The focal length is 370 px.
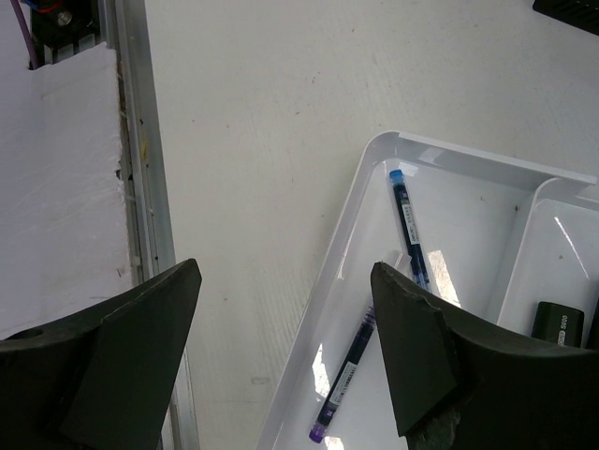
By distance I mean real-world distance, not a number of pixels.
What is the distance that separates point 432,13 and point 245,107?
0.581 ft

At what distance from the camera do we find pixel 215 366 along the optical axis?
286mm

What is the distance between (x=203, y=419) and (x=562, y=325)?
0.25 m

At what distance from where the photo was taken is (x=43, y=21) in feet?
1.37

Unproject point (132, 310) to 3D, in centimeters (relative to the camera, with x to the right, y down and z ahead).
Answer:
(-4.3, 2.1, 9.3)

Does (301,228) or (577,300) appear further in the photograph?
(301,228)

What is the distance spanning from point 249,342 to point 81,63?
361 millimetres

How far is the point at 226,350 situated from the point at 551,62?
0.33m

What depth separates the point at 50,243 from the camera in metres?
0.36

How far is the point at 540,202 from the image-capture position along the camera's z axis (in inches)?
9.64

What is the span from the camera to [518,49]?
277mm

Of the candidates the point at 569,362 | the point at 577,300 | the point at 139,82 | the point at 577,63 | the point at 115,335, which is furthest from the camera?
the point at 139,82

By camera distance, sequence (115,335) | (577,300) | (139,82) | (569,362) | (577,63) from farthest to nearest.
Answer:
(139,82) → (577,63) → (577,300) → (115,335) → (569,362)

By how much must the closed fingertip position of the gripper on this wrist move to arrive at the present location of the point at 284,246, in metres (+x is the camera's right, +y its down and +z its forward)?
(-0.006, -0.004, 0.143)

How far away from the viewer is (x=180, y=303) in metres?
0.13

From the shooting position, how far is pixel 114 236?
335 mm

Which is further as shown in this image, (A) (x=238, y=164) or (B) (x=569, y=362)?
(A) (x=238, y=164)

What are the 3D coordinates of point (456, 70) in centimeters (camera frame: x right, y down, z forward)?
(12.3, -12.6, 28.7)

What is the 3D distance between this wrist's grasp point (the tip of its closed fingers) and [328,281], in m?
0.12

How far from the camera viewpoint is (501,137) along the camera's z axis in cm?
26.6

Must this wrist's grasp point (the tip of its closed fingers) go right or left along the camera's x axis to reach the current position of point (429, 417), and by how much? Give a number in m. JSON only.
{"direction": "right", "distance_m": 0.037}

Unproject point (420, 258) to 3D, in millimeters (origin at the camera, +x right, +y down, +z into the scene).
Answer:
(84, 19, 255)

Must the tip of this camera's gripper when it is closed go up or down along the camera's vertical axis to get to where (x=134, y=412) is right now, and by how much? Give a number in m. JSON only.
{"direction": "down", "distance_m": 0.031}

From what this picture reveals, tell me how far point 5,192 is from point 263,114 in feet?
0.98

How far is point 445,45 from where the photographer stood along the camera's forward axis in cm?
29.4

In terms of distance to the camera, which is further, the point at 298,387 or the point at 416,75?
the point at 416,75

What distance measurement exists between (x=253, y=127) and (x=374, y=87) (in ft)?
0.36
